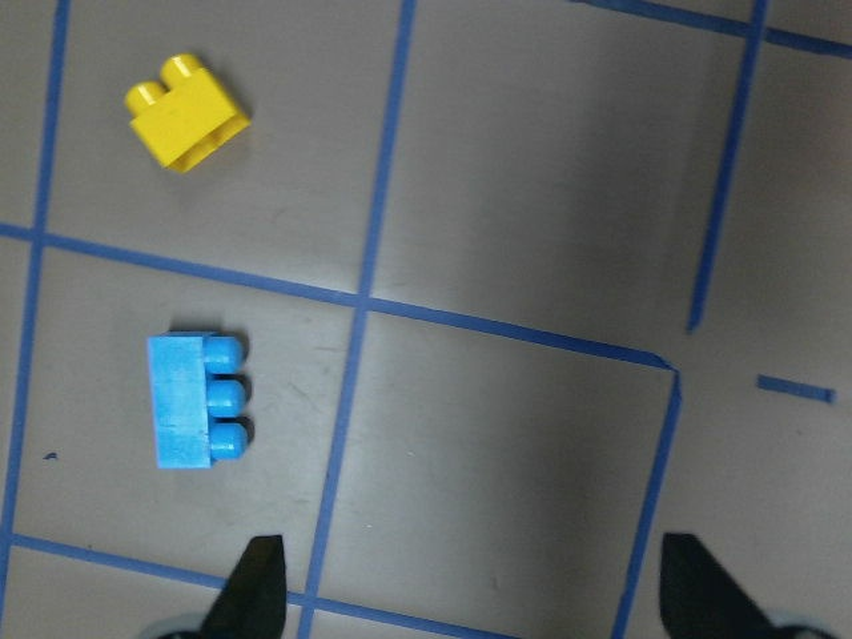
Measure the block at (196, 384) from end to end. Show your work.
Real size ~ 9.7 cm
Endpoints: (194, 332), (201, 467)
Size in pixels = sqrt((201 - 194)**2 + (467 - 332)**2) = 135 px
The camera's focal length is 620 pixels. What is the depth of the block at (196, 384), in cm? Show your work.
Depth = focal length * real size / size in pixels = 620 * 9.7 / 135 = 44.5 cm
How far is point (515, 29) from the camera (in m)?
0.43
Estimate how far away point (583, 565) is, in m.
0.48
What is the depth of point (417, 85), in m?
0.44
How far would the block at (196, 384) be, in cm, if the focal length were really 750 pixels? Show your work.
Depth = focal length * real size / size in pixels = 750 * 9.7 / 135 = 53.9 cm
